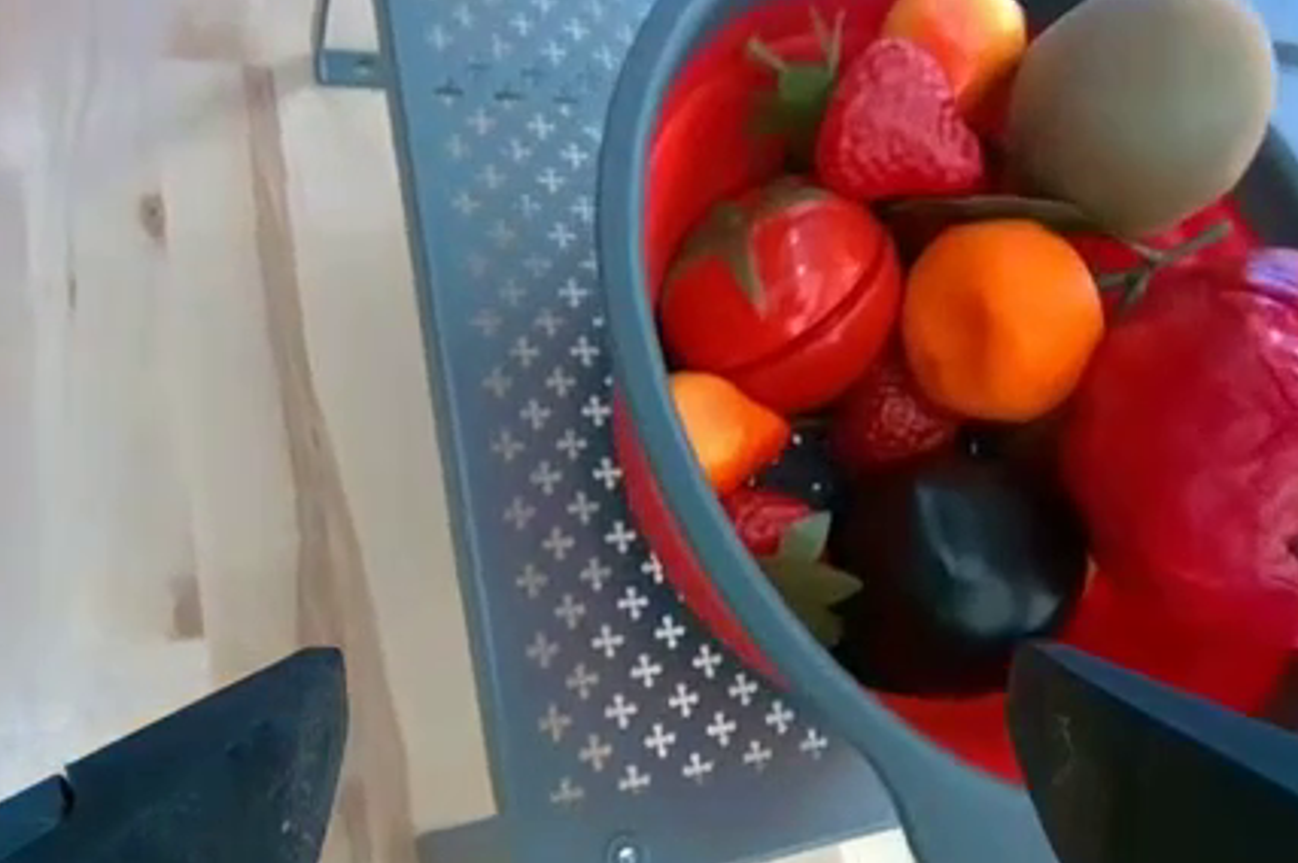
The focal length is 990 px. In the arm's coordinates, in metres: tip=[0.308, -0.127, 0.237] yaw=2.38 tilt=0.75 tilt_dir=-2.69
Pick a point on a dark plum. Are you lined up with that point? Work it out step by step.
Dark plum: at (952, 566)
Spot straight below the gripper: (489, 781)
Offset right in the image ~ 0.084 m
Offset up in the image ~ 0.041 m
Image right, in the arm's axes = (cos(yaw), sin(yaw)) = (cos(2.38), sin(2.38)) = (-0.724, 0.690)
Image up, in the arm's axes = (-sin(yaw), cos(yaw)) = (-0.690, -0.724)
Move = offset right * image right + offset up * image up = 0.084 * (-0.724, 0.690) + 0.041 * (-0.690, -0.724) = (-0.089, 0.028) m
New position = tip + move = (0.308, -0.127) + (-0.089, 0.028) = (0.219, -0.099) m
Distance to move = sqrt((-0.089)**2 + 0.028**2) = 0.093 m
Lined up (within 0.02 m)? 0.093 >= 0.02, so no
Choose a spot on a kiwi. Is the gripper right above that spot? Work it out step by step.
Kiwi: at (1135, 98)
Spot straight below the gripper: (489, 781)
Offset right in the image ~ 0.103 m
Offset up in the image ~ 0.126 m
Image right, in the arm's axes = (cos(yaw), sin(yaw)) = (cos(2.38), sin(2.38)) = (-0.724, 0.690)
Image up, in the arm's axes = (-sin(yaw), cos(yaw)) = (-0.690, -0.724)
Move = offset right * image right + offset up * image up = 0.103 * (-0.724, 0.690) + 0.126 * (-0.690, -0.724) = (-0.162, -0.020) m
New position = tip + move = (0.308, -0.127) + (-0.162, -0.020) = (0.146, -0.147) m
Distance to move = sqrt((-0.162)**2 + (-0.020)**2) = 0.163 m
Lined up (within 0.02 m)? 0.163 >= 0.02, so no
